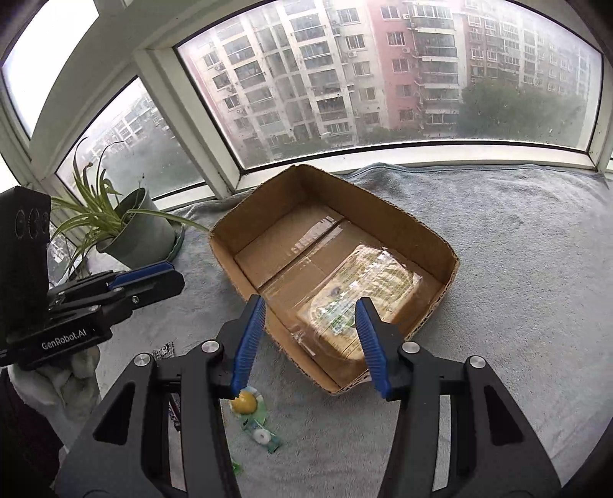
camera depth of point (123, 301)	4 inches.
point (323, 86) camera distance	12 inches.
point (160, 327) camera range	12 inches.
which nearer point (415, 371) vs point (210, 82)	Point (415, 371).
